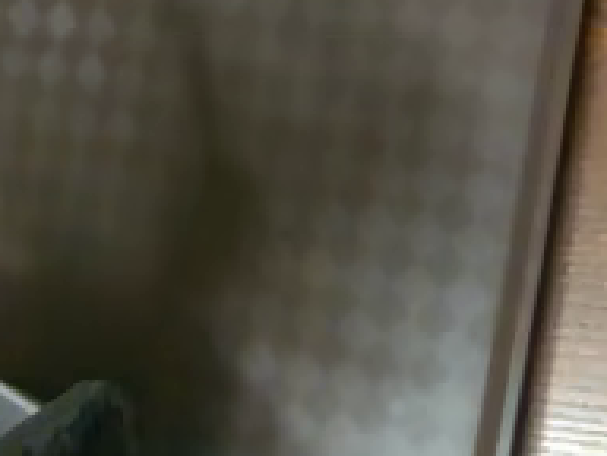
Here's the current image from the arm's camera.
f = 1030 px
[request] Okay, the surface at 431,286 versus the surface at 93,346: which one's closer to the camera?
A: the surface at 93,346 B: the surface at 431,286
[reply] B
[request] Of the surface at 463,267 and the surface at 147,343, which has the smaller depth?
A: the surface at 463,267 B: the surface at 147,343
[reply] A
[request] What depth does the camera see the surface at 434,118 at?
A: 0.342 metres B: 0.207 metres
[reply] A
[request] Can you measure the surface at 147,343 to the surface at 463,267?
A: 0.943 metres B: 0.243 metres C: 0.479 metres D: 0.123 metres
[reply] D
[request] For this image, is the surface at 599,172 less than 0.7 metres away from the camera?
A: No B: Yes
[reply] B
